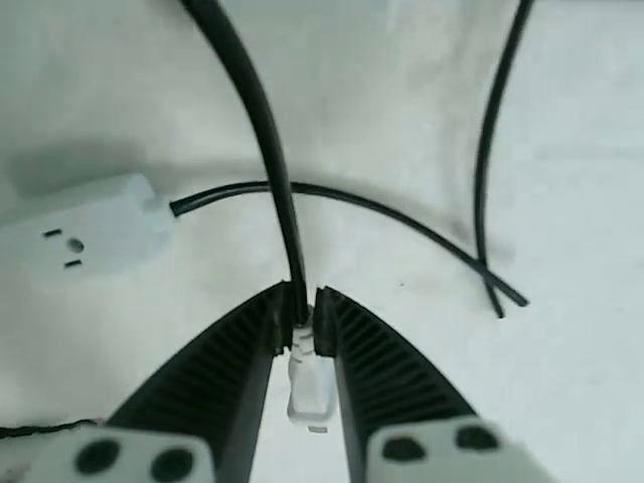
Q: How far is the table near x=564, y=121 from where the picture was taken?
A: 0.141 meters
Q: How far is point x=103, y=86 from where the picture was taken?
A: 0.140 meters
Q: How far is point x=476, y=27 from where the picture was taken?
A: 0.131 meters
